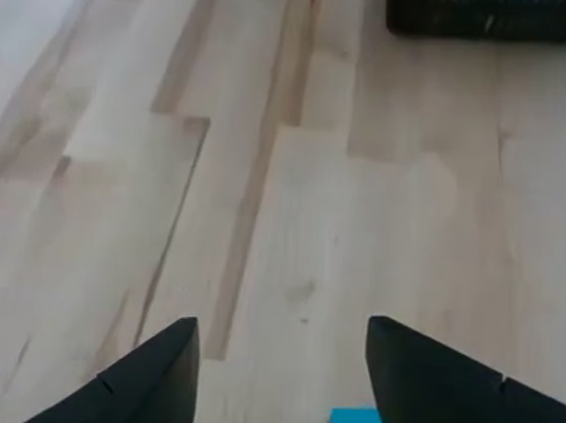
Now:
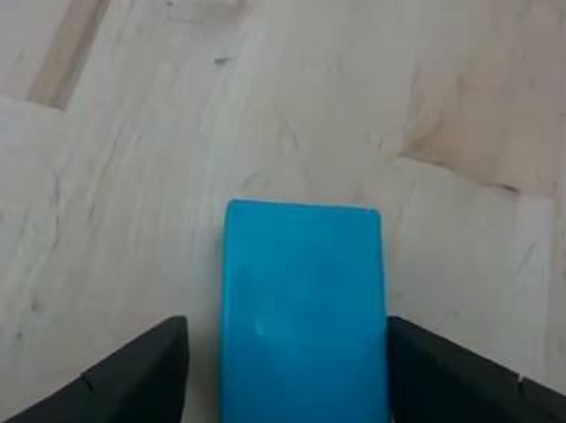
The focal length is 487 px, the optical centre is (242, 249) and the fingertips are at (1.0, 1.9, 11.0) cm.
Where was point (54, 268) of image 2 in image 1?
out of view
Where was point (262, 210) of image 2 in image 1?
[353, 415]
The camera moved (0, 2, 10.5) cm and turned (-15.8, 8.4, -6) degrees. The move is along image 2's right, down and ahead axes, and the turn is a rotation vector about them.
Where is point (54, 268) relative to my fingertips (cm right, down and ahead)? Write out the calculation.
In image 1: out of view, so can't triangulate
Depth ≈ 10.8 cm
Right of the camera = (x - centre x) × depth / focal length = (54 - 242) × 10.8 / 487 = -4.2 cm
Down from the camera = (y - centre y) × depth / focal length = (268 - 249) × 10.8 / 487 = 0.4 cm
Offset = (right, down, depth) - fingertips = (-4.2, 0.4, 10.8) - (1.0, 1.9, 11.0) = (-5.2, -1.5, -0.2) cm
Between the fingers? no
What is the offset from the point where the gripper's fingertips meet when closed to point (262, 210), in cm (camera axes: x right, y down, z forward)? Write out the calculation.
In image 1: (353, 415)
Lens distortion: small
Without the rotation = (353, 415) rotated by (15.8, -8.4, 6) degrees = (266, 279)
Shift in y = 279 - 210 = 69 px
Pixels from centre = 279 - 249 = 30 px
Depth = (focal length × move down - pixels from centre × move ahead) / shift = (487 × 2 - 30 × 10.5) / 69 = (974 - 315) / 69 = 659 / 69 = 9.6 cm
Right of the camera = (x - centre x) × depth / focal length = (262 - 242) × 9.6 / 487 = 0.4 cm
Down from the camera = (y - centre y) × depth / focal length = (210 - 249) × 9.6 / 487 = -0.8 cm
Offset = (right, down, depth) - fingertips = (0.4, -0.8, 9.6) - (1.0, 1.9, 11.0) = (-0.6, -2.7, -1.4) cm
Between the fingers? no
